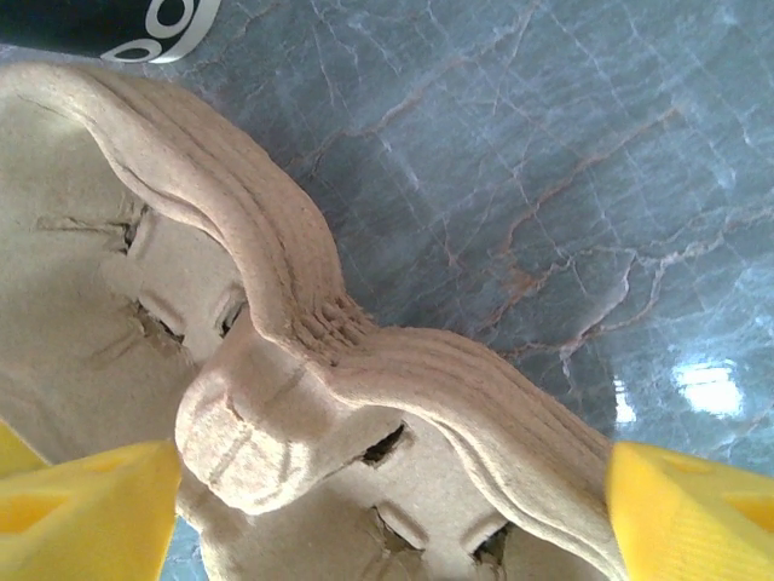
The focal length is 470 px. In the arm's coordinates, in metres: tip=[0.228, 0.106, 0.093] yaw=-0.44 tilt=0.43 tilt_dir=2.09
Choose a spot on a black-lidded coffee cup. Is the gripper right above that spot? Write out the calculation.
Black-lidded coffee cup: pixel (125, 30)
Spot straight below the gripper: (472, 341)
Error right in the picture ≈ -0.107 m
Error up in the picture ≈ 0.102 m
Picture right, in the arm's axes = (cos(yaw), sin(yaw)) = (cos(-0.44), sin(-0.44)) = (0.905, -0.426)
Picture up, in the arm's axes = (-sin(yaw), cos(yaw)) = (0.426, 0.905)
Move = error right × picture right + error up × picture up = -0.107 × (0.905, -0.426) + 0.102 × (0.426, 0.905) = (-0.053, 0.138) m
Goal = tip + move = (0.228, 0.106) + (-0.053, 0.138) = (0.175, 0.244) m
Length of the move = √((-0.053)² + 0.138²) = 0.148 m
Lined up (within 0.02 m)? 0.148 ≥ 0.02, so no
